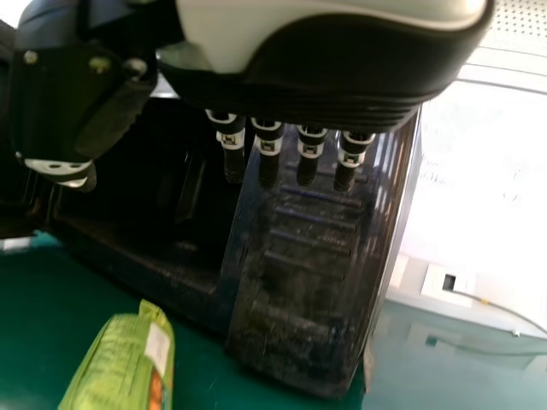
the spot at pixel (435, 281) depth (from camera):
61.2 cm
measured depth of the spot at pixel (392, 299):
63.9 cm
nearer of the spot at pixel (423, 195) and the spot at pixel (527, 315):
The spot at pixel (527, 315)
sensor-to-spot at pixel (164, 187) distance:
58.1 cm
